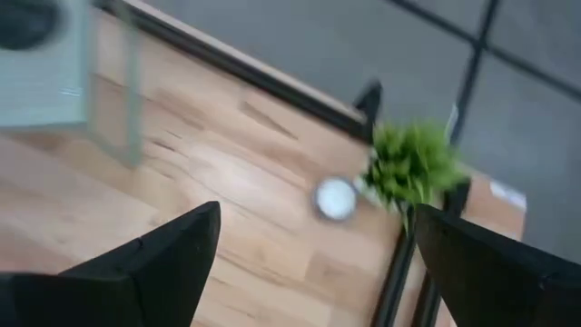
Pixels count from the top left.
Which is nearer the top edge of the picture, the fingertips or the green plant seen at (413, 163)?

the green plant seen at (413, 163)

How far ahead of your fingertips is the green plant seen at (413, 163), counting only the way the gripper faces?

18.8 centimetres

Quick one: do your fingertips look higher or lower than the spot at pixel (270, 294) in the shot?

higher

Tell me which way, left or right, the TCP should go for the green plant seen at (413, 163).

right

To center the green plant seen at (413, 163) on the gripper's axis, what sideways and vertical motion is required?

right 11.4 centimetres / down 5.0 centimetres

